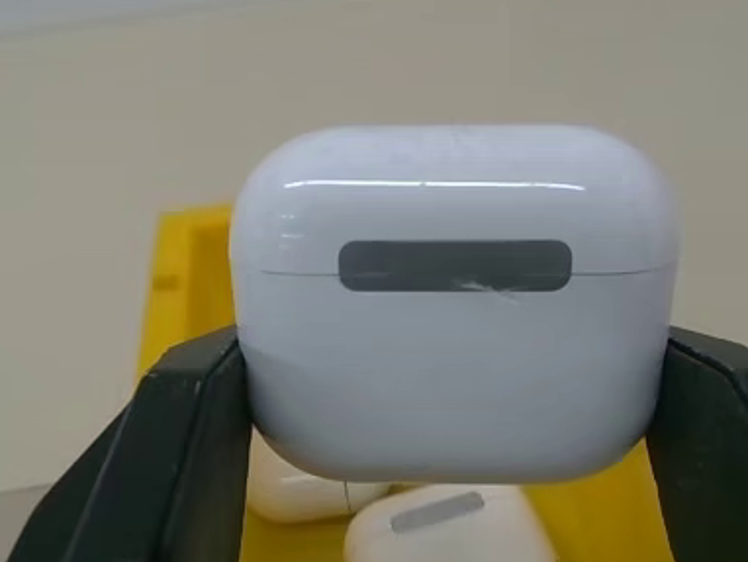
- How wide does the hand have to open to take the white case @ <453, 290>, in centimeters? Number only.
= 4.7
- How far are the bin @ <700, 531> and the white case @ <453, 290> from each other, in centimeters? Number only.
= 3.6
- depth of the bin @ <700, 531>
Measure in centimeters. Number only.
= 8.0
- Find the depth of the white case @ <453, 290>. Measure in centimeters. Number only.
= 8.2
